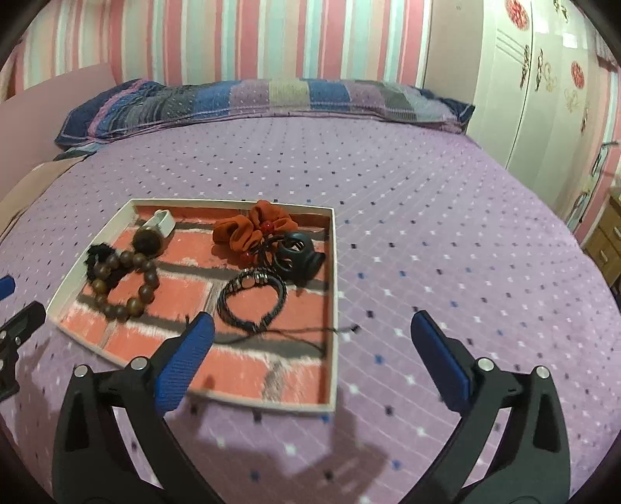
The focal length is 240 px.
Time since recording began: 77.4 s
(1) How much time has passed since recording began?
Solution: 77.4 s have passed since recording began.
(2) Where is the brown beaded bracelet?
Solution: The brown beaded bracelet is in the brick-patterned tray.
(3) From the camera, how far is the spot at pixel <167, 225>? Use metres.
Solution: 0.281 m
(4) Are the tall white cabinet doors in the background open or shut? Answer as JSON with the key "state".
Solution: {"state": "shut"}
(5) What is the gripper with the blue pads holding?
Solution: The gripper is not holding anything.
